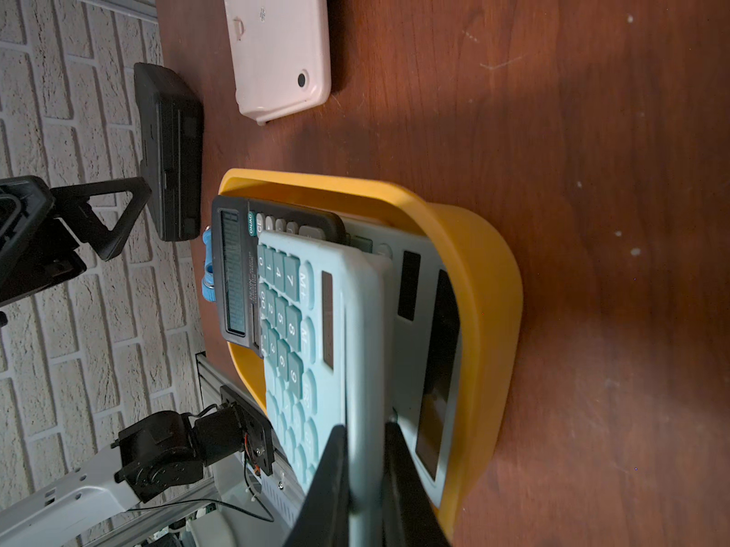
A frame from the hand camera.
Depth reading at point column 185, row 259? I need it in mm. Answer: about 710 millimetres
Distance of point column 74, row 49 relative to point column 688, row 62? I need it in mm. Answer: about 907 millimetres
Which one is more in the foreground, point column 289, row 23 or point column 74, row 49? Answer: point column 289, row 23
